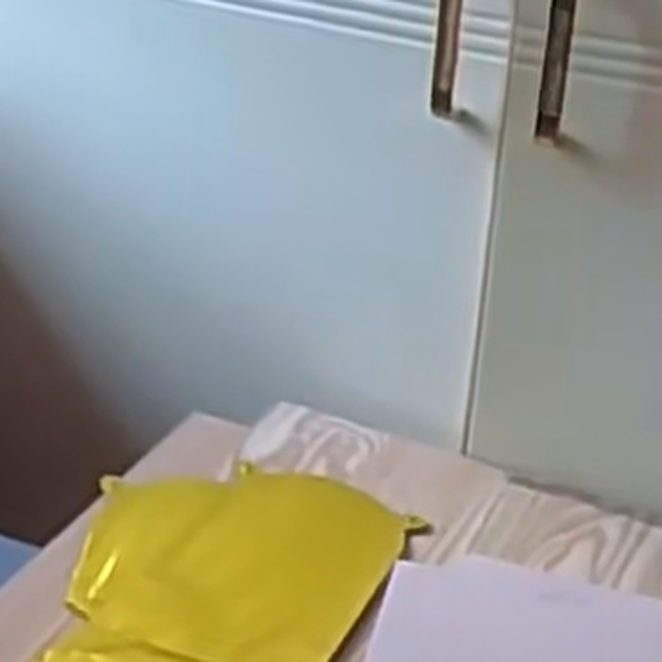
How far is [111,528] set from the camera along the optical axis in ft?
2.734

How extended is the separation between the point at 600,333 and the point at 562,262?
0.167 feet

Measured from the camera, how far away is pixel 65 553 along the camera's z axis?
2.675 ft

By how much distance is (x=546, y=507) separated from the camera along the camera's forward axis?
897 mm

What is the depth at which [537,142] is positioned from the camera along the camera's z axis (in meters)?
0.841

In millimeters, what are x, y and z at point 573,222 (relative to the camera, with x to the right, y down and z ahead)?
(145, -64, 857)

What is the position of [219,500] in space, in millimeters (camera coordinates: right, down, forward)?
(-69, 104, 871)

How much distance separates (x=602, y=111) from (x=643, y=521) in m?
0.259

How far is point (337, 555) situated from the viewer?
0.825 m

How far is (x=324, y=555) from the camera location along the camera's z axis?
826 mm

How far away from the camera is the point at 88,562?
80.4cm

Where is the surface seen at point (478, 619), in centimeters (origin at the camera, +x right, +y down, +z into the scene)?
(8.2, 15.9, 77.2)

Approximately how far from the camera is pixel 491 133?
0.863 metres

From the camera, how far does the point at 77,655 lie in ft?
2.376
